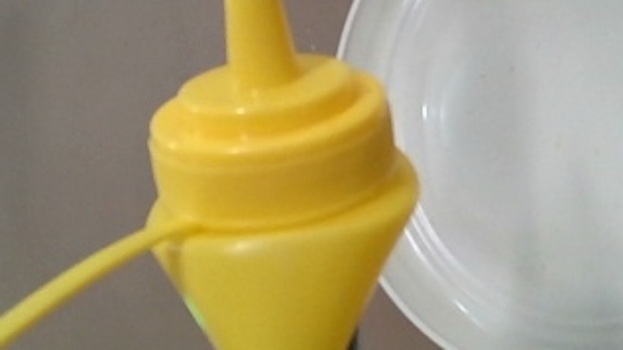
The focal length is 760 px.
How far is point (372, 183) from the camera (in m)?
0.114
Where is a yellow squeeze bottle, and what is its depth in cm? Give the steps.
Position in the image: (280, 166)
Edge pixels: (157, 191), (384, 261)
Apparent size = √((384 - 157)² + (261 - 191)²) = 238 px
Actual size ≈ 3.6 cm
Depth = focal length · actual size / apparent size = 760 · 3.6 / 238 = 11.5 cm
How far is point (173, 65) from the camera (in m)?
0.462
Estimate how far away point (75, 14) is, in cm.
54.1
